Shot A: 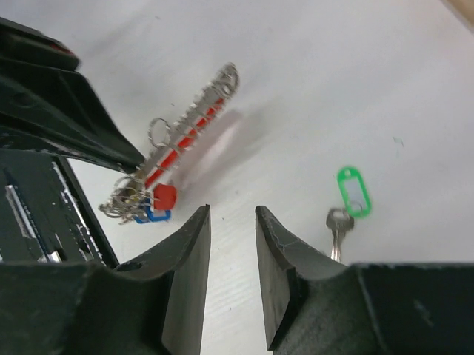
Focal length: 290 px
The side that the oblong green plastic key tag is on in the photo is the right.
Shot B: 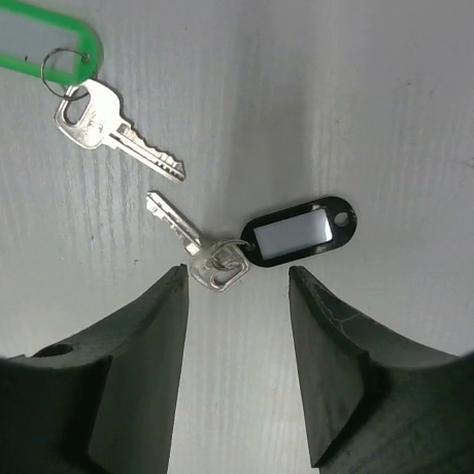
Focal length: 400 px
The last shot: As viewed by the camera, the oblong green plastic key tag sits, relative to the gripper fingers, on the left.
